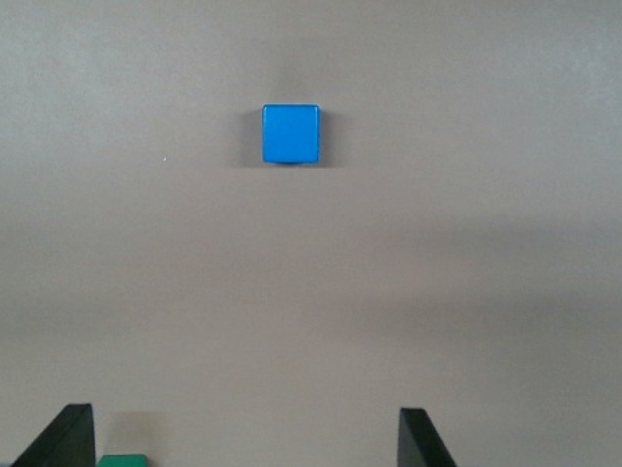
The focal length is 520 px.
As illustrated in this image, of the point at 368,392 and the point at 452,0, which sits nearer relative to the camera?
the point at 452,0

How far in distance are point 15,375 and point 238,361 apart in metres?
0.244

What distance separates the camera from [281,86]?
1.609 ft

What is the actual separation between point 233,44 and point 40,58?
0.185 metres

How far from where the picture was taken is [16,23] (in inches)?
18.55

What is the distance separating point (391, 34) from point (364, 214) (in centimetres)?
17.2

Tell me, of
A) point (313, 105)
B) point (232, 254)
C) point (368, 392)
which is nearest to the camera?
point (313, 105)

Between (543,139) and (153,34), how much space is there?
386 millimetres

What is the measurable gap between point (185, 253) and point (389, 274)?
8.22 inches

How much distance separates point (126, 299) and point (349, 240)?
23.9 cm

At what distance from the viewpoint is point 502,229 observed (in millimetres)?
525

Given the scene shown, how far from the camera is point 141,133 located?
495 millimetres

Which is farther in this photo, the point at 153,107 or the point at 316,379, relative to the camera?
the point at 316,379

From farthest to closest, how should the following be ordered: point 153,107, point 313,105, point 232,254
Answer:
point 232,254 → point 153,107 → point 313,105

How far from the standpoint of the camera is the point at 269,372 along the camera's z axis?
1.804ft

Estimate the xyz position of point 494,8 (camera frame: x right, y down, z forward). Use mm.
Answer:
(168, -207, 482)

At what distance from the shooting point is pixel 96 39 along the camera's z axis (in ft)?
1.563

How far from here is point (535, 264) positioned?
533 mm

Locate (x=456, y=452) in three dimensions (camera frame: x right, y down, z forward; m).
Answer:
(0.160, 0.241, 0.575)

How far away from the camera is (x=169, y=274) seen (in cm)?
52.5

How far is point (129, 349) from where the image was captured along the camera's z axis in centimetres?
54.0

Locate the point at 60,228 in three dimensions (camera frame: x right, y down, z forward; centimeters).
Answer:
(-25.4, -0.6, 51.2)

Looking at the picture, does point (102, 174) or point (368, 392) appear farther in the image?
point (368, 392)
